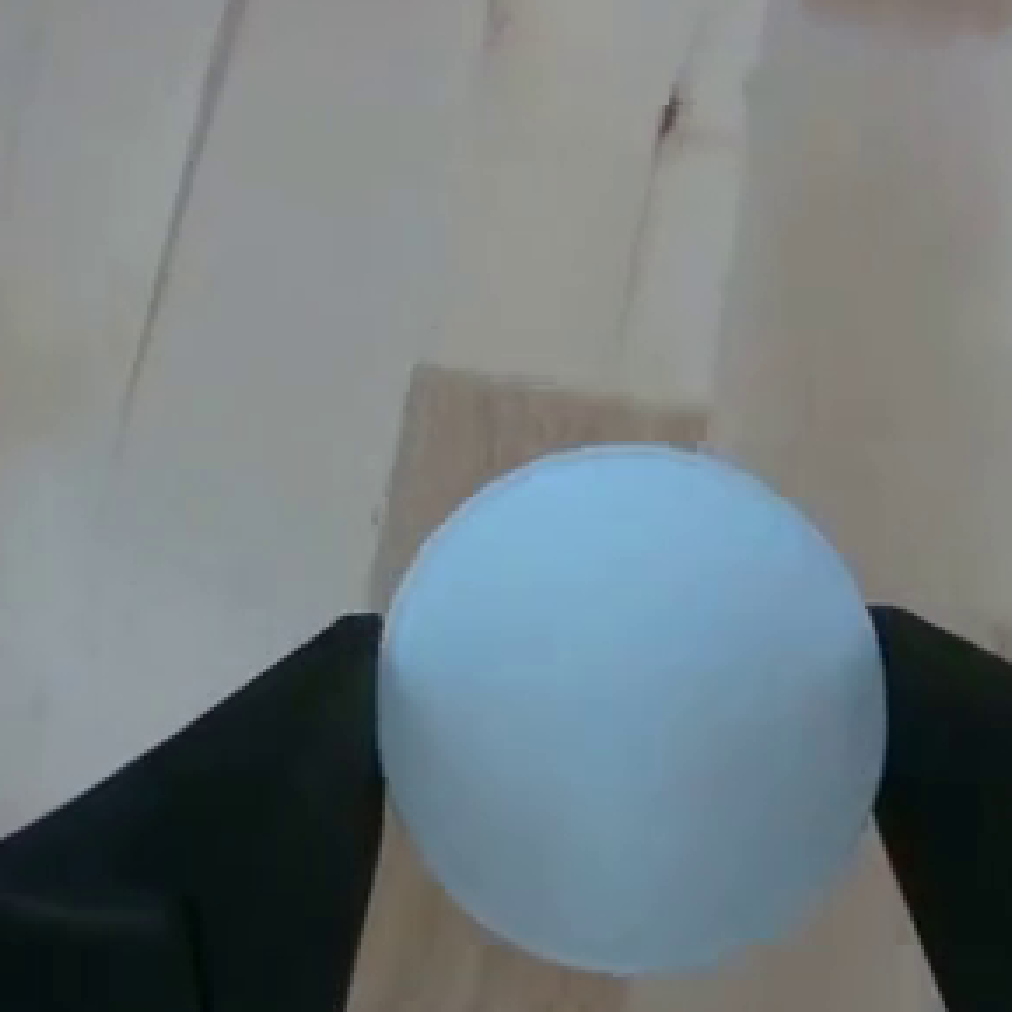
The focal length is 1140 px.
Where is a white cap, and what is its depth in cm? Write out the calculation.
Location: (628, 684)
Endpoints: (632, 446), (632, 971)
Span in pixels = 971 - 446 = 525 px
Actual span ~ 4.4 cm
Depth = focal length * actual span / span in pixels = 1140 * 4.4 / 525 = 9.6 cm
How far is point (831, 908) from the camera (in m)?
0.16
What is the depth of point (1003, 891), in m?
0.08
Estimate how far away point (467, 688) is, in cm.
9.6
